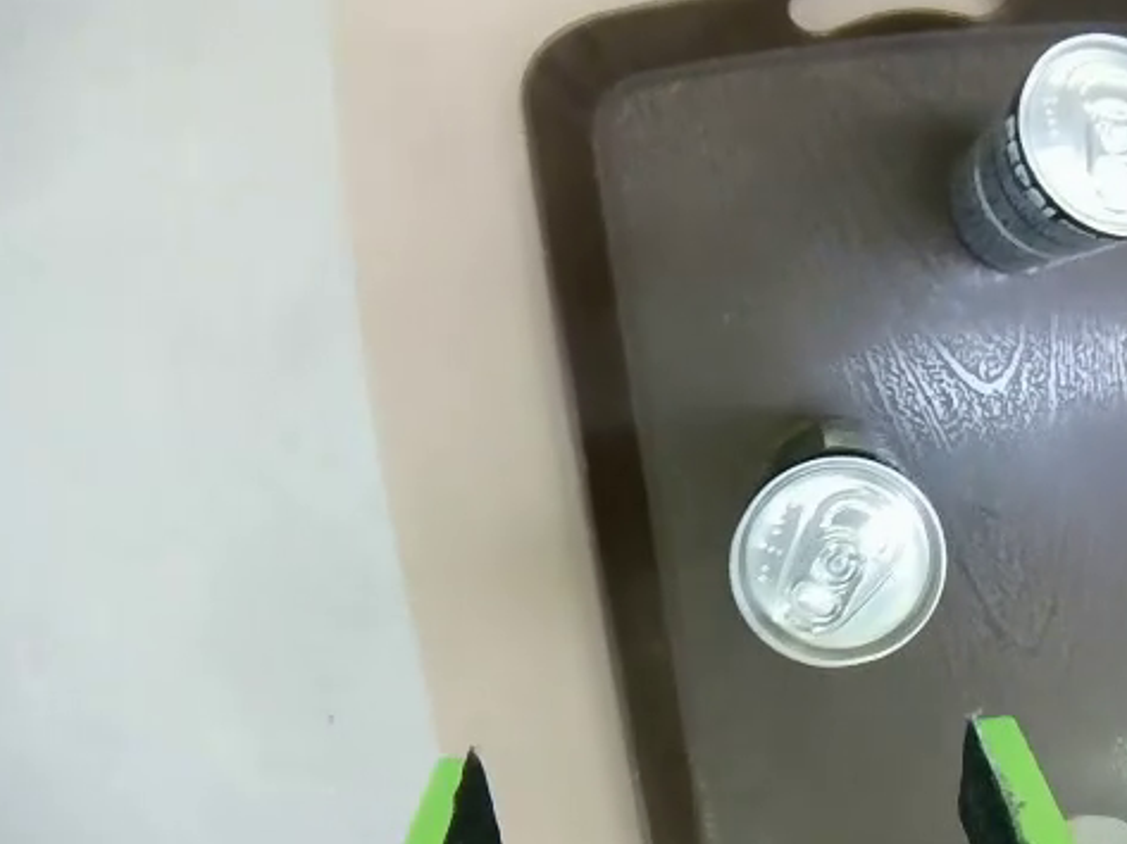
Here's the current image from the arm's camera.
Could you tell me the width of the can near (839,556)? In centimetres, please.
Somewhere near 5.2 cm.
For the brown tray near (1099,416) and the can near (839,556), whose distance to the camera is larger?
the brown tray
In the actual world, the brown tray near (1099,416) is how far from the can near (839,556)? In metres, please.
~0.160 m
